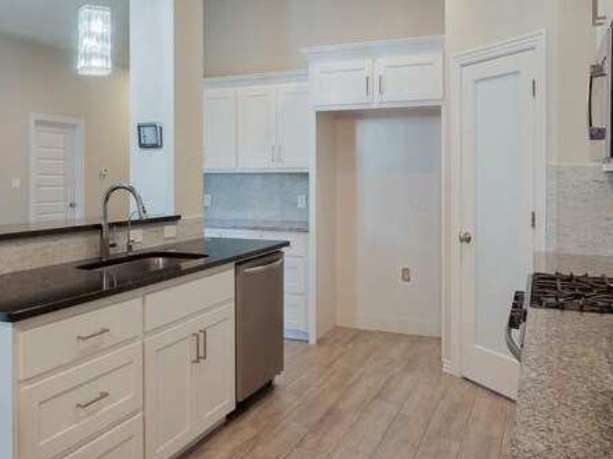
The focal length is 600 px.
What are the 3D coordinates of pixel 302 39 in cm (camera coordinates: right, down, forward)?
(-4, -172, 542)

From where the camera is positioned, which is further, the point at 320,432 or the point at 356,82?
the point at 356,82

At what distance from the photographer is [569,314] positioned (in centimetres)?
169

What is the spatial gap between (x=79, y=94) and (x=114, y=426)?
661cm

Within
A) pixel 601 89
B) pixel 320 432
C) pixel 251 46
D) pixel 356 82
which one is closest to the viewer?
pixel 601 89

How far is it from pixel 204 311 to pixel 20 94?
5.45 meters

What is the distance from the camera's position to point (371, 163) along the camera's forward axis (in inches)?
208

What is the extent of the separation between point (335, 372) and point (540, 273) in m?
1.97

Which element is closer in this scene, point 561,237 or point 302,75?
point 561,237

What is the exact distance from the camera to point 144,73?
11.9ft

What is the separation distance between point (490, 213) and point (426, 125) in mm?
1511

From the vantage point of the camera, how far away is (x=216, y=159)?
530cm

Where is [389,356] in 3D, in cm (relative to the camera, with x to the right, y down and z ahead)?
(62, 95, 454)

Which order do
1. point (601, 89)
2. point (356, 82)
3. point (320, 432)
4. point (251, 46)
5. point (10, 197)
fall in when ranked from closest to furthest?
1. point (601, 89)
2. point (320, 432)
3. point (356, 82)
4. point (251, 46)
5. point (10, 197)

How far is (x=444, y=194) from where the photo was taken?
161 inches

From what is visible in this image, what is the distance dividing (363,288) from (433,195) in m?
1.02

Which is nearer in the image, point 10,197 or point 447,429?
point 447,429

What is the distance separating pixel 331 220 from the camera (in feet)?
17.1

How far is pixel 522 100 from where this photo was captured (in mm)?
3565

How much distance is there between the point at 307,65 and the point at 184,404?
355 cm

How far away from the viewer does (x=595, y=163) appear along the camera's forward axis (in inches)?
127

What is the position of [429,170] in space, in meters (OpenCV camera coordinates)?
(1.02, -0.49, 5.12)

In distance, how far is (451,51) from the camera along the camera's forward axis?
400cm
